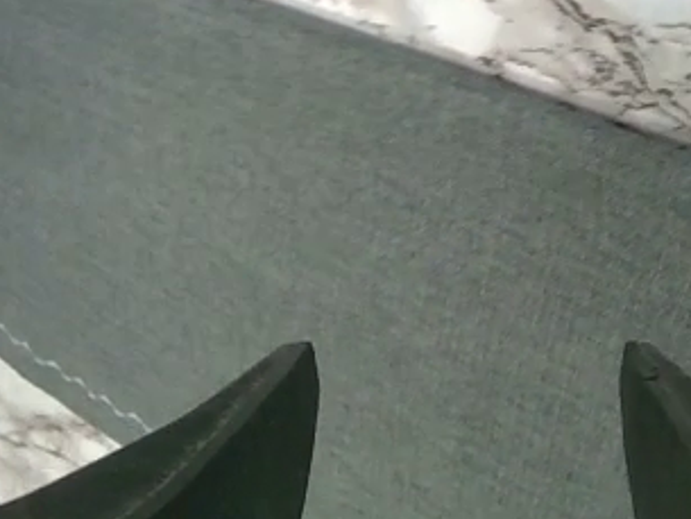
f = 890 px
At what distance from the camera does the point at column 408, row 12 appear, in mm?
266 mm
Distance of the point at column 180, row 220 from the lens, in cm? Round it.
38 cm
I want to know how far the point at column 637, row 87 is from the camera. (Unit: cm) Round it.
22 cm
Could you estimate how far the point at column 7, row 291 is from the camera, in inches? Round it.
20 in
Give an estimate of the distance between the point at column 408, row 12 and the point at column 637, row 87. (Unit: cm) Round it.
8 cm
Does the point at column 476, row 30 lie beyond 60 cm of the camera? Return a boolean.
false
